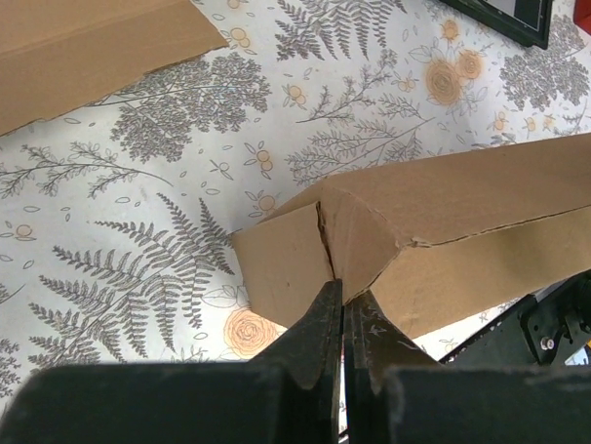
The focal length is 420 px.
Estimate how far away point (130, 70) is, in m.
0.24
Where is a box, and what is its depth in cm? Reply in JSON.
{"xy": [452, 231], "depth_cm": 12.5}
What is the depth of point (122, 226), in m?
0.28
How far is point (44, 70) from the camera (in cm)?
24.2
